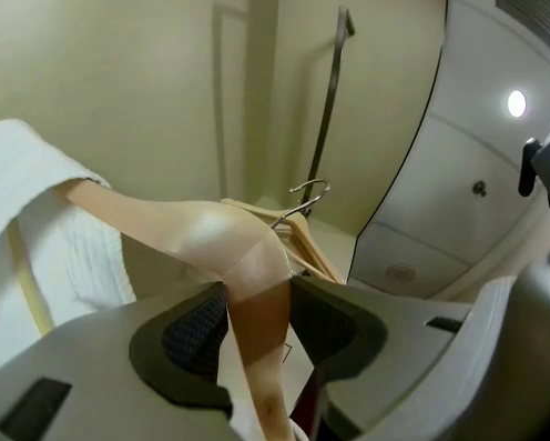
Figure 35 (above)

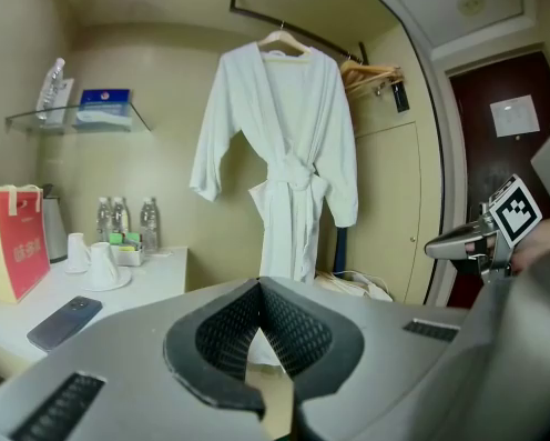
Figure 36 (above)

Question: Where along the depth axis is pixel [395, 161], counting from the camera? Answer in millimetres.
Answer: 713

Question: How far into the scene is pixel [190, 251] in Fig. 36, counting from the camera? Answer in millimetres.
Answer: 665

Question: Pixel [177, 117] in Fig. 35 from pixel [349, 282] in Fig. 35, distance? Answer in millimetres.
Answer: 1452

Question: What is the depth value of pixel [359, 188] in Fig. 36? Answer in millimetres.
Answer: 920

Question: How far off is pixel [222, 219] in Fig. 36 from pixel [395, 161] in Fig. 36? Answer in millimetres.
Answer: 871

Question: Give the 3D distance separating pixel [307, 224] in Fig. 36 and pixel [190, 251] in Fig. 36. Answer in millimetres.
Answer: 501

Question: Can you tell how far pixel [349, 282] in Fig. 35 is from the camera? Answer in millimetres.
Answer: 1267

